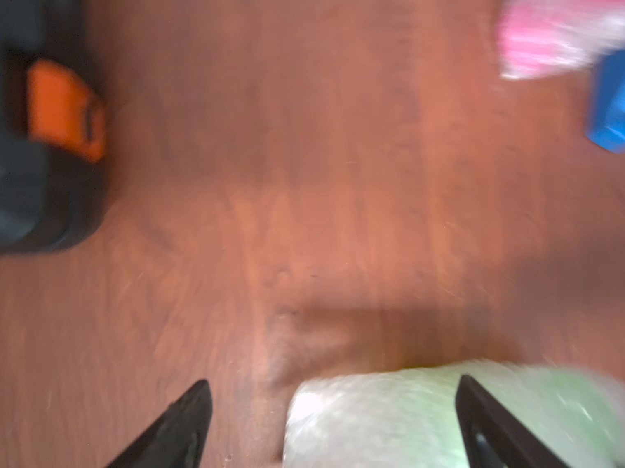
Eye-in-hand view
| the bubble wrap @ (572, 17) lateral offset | right: 22.8cm |
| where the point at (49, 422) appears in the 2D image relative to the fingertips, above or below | below |
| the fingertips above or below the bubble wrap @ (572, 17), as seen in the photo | below |
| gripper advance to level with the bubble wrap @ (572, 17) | 26.4cm |
